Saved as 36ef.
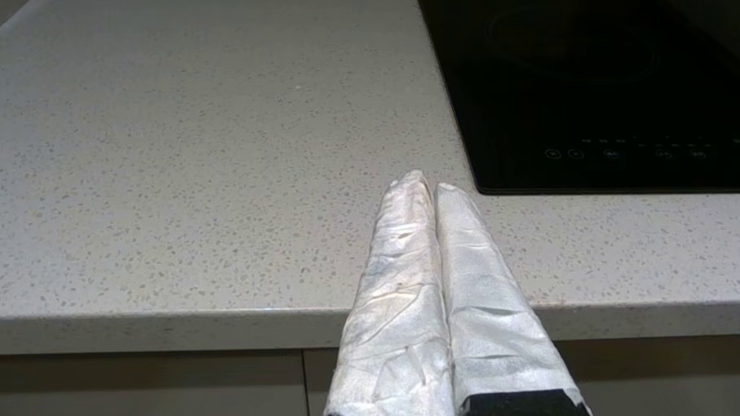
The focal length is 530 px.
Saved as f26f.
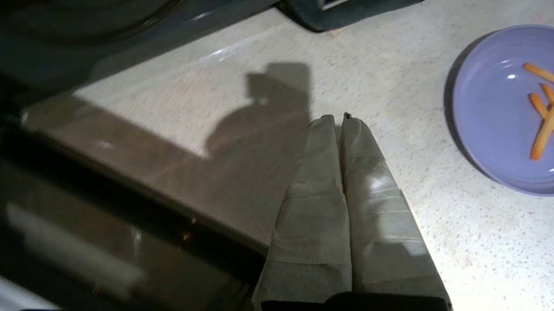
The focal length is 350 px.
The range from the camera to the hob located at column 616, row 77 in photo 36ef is 53.8 cm.
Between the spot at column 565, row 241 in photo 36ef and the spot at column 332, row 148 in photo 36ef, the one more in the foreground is the spot at column 565, row 241 in photo 36ef.
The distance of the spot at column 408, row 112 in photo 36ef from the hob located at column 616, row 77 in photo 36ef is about 22.6 cm.
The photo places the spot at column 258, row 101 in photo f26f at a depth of 39.9 cm.
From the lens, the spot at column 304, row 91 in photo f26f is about 39.6 cm away.
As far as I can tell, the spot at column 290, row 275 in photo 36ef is 34.2 cm from the camera.
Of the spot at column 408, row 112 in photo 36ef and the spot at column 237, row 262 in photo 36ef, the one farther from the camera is the spot at column 408, row 112 in photo 36ef.
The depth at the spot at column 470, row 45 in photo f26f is 38.7 cm.
